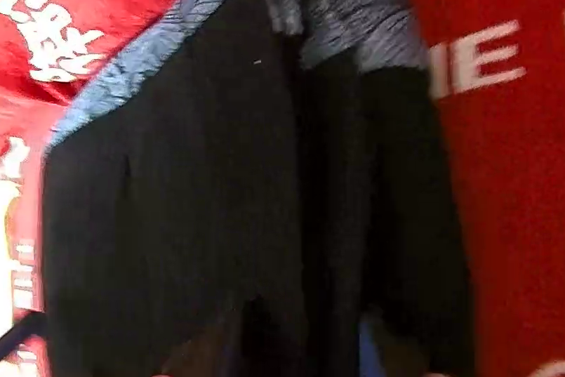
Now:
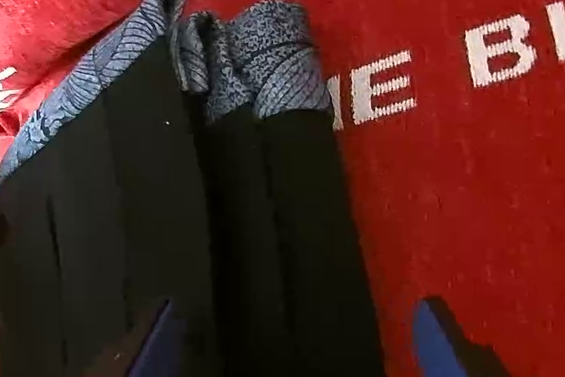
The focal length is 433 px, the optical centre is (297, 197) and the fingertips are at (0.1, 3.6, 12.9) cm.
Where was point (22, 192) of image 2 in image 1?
[97, 152]
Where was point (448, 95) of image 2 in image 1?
[551, 68]
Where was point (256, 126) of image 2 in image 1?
[358, 77]
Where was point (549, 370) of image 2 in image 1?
out of view
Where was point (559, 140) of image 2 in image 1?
out of view
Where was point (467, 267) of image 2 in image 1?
out of view
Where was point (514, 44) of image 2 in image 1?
out of view
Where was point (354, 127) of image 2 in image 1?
[457, 95]
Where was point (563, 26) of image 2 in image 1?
out of view
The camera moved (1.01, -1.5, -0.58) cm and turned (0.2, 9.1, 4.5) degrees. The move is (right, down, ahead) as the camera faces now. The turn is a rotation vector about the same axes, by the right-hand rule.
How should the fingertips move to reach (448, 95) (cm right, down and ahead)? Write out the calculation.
Same point in image 1: (551, 68)
Lens distortion: too large to triangulate
Estimated depth ≈ 15.3 cm
Right of the camera ≈ 5.7 cm
Down from the camera ≈ -3.8 cm
From the fingertips = (right, down, depth) - fingertips = (5.7, -3.8, 15.3) - (0.1, 3.6, 12.9) = (5.6, -7.4, 2.4) cm
Between the fingers? no
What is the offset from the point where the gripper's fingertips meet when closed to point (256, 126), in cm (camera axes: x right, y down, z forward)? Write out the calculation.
Same point in image 1: (358, 77)
Lens distortion: small
Corrected for the turn = (358, 77) rotated by (-0.2, -9.1, -4.5) degrees = (279, 78)
Disparity in y = 78 - 126 = -48 px
Pixels from centre = 78 - 197 = -119 px
Depth = (focal length × move down - pixels from centre × move ahead) / disparity = (433 × (-1.5) - (-119) × (-0.58)) / (-48) = (-649.5 - 69.02) / (-48) = -718.52 / (-48) = 15.0 cm
Right of the camera = (x - centre x) × depth / focal length = (256 - 297) × 15.0 / 433 = -1.4 cm
Down from the camera = (y - centre y) × depth / focal length = (126 - 197) × 15.0 / 433 = -2.5 cm
From the fingertips = (right, down, depth) - fingertips = (-1.4, -2.5, 15.0) - (0.1, 3.6, 12.9) = (-1.5, -6.1, 2.1) cm
Between the fingers? no
